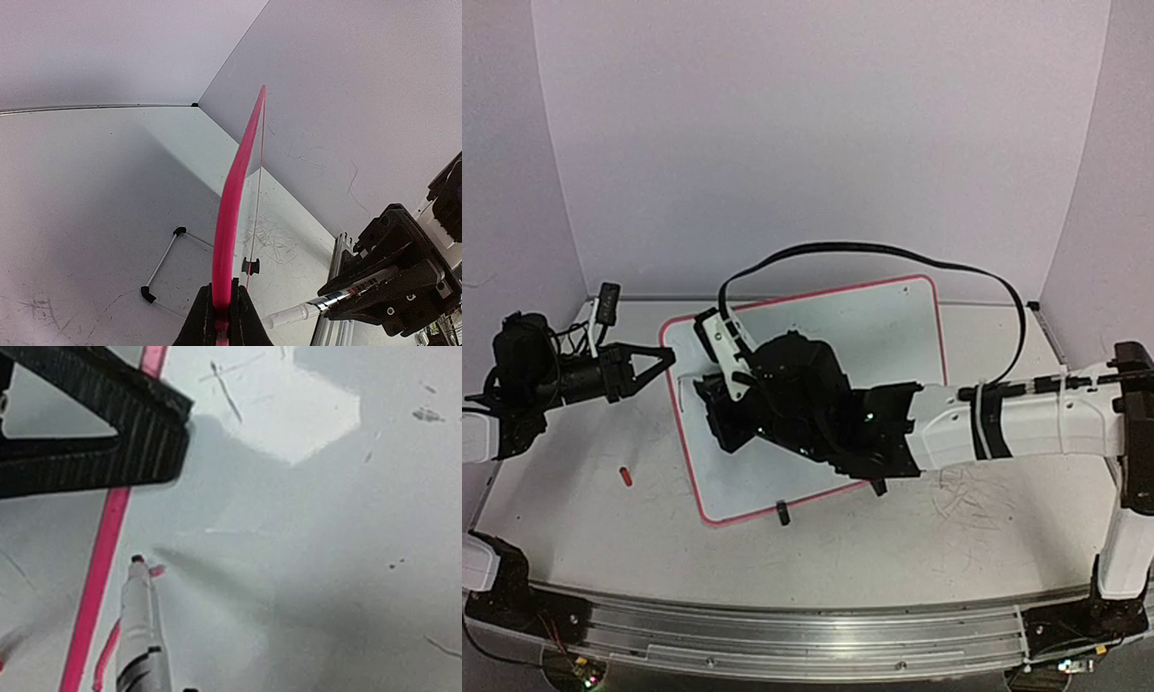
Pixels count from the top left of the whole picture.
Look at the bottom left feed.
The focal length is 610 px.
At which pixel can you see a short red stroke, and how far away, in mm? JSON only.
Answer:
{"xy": [99, 668], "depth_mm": 167}

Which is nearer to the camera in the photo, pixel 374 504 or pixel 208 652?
pixel 374 504

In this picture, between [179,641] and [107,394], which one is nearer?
[107,394]

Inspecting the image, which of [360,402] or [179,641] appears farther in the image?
[179,641]

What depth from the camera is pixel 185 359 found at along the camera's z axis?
139 mm

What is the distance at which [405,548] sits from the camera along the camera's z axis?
0.452ft

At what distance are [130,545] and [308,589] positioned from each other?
46 mm

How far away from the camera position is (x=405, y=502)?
0.135 metres

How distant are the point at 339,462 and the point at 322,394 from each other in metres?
0.016

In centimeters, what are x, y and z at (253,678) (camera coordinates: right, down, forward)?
(0.7, 4.2, 15.5)

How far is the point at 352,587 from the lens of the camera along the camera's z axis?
14.3 cm

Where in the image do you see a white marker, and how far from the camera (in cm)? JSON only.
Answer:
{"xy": [144, 666], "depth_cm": 10.7}

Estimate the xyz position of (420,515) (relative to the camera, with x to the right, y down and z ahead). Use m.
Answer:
(0.043, 0.000, 0.135)

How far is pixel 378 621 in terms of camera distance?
14.4cm

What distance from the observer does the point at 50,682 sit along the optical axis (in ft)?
1.146

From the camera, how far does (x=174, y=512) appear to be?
0.149m

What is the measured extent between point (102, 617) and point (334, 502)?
2.75 inches

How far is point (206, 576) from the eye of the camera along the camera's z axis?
0.152 meters

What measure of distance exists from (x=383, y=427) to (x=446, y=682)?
65 millimetres
